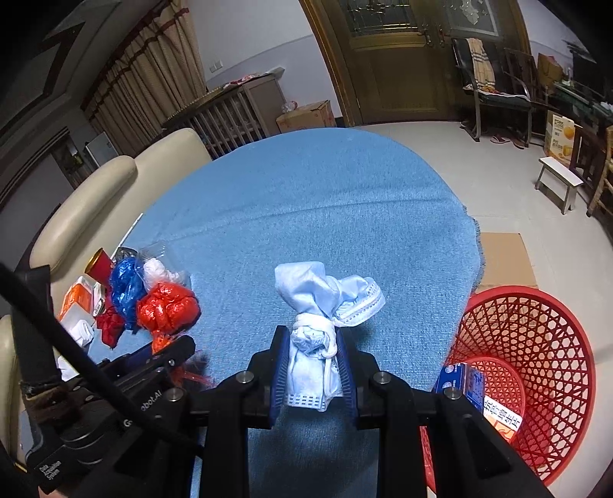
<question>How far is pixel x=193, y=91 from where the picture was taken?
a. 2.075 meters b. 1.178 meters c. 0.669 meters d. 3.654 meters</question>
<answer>a. 2.075 meters</answer>
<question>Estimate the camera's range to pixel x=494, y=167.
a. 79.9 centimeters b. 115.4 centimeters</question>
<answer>b. 115.4 centimeters</answer>
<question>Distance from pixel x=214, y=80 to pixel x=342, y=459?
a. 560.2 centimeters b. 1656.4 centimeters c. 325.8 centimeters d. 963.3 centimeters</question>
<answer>c. 325.8 centimeters</answer>
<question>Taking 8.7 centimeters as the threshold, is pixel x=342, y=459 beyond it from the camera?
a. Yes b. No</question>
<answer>a. Yes</answer>
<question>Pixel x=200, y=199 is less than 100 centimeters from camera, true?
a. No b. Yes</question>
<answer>b. Yes</answer>
